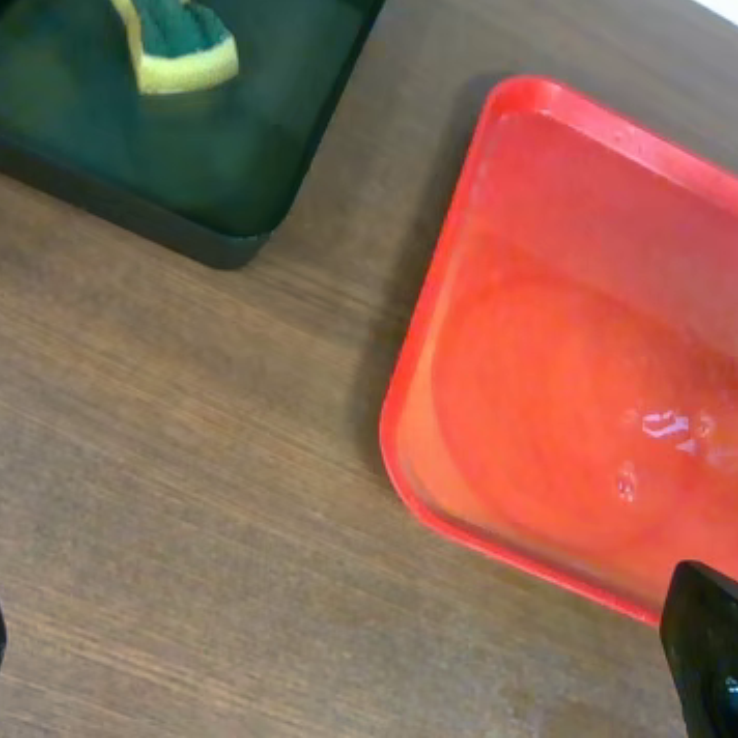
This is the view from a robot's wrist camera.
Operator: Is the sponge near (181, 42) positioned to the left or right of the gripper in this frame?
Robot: Left
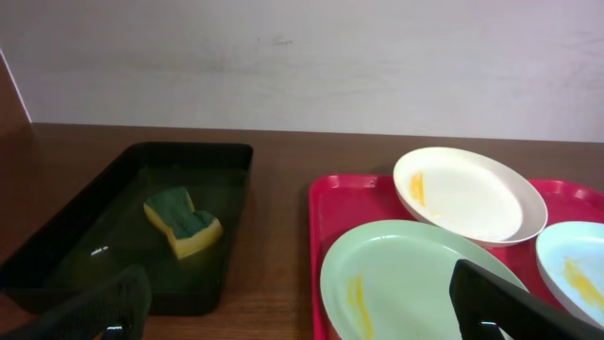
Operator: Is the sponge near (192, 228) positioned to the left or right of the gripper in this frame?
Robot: Left
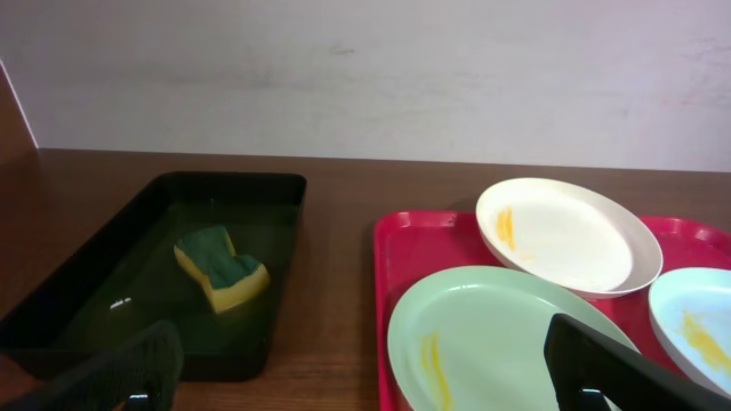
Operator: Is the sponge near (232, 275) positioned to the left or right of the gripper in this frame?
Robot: Left
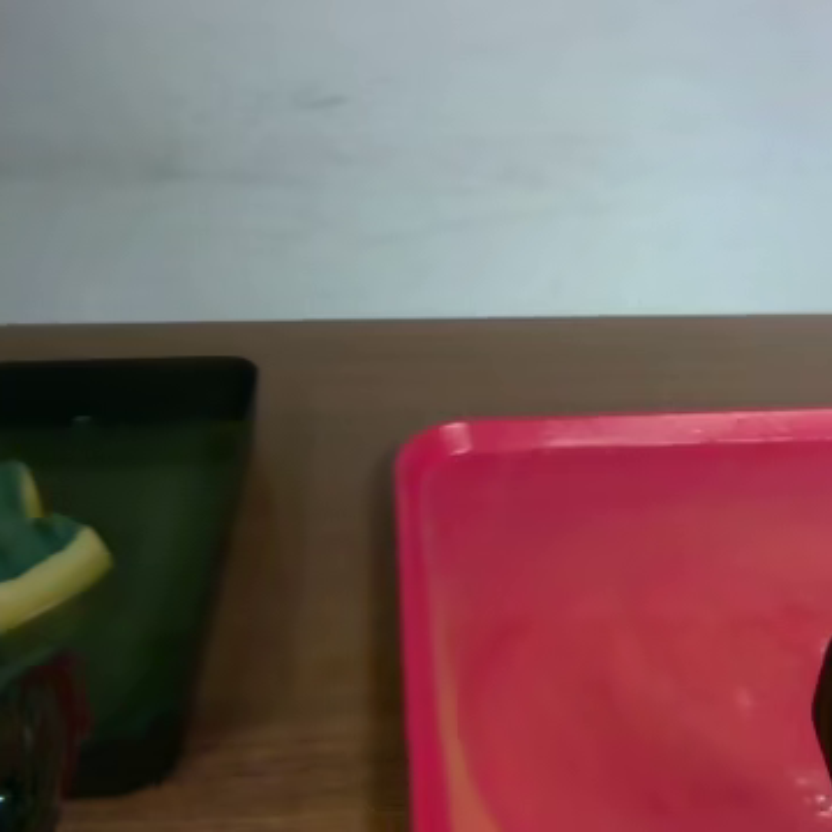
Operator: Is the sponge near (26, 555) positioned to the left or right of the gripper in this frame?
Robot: Left
